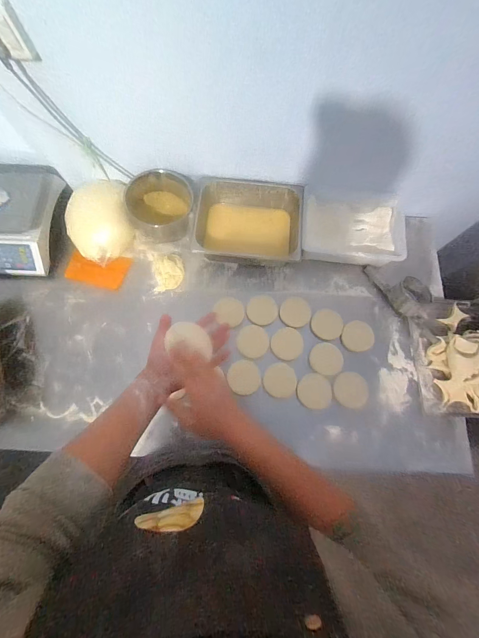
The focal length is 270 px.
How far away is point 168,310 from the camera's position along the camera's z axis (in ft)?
2.765

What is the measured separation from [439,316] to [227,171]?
31.80 inches

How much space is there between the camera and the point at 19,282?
837 mm

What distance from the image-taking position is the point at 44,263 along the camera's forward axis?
0.834 meters

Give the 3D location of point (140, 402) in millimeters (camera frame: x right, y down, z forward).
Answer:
(-162, 136, 449)

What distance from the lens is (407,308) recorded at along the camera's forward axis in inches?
31.55

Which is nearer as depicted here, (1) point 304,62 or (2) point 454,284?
(1) point 304,62

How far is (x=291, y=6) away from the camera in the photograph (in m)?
0.621

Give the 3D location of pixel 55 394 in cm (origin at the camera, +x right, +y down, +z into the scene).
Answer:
(-51.5, 21.2, 76.6)

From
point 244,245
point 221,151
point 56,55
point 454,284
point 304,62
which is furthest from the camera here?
point 454,284

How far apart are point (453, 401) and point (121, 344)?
0.963 meters

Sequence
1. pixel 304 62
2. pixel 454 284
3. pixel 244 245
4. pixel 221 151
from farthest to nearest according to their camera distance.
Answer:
pixel 454 284, pixel 244 245, pixel 221 151, pixel 304 62

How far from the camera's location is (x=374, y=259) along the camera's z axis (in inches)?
35.53

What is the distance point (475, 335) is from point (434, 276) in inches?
8.52

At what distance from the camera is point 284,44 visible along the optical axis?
66.6 centimetres

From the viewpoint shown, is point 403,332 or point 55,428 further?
point 403,332

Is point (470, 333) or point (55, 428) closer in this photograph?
point (55, 428)

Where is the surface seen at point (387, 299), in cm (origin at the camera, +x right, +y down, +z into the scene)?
(46.0, -6.1, 85.4)

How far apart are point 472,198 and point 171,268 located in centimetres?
113.3

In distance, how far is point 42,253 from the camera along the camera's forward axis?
82.7 centimetres

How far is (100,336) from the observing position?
0.808m

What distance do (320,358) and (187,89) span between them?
815mm

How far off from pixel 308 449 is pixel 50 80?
1108mm
